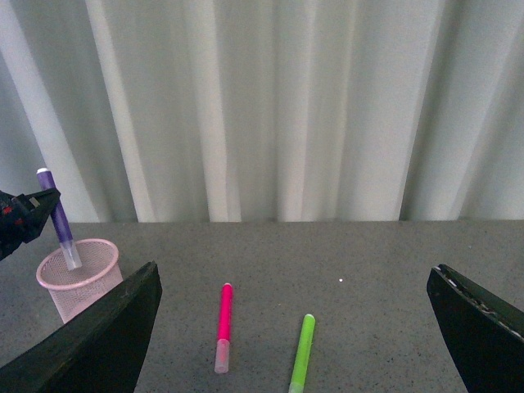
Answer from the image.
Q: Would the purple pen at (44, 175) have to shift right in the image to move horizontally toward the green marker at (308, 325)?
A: yes
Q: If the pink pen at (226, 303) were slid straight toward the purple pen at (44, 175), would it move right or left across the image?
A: left
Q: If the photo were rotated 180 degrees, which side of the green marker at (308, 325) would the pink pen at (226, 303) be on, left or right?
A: right
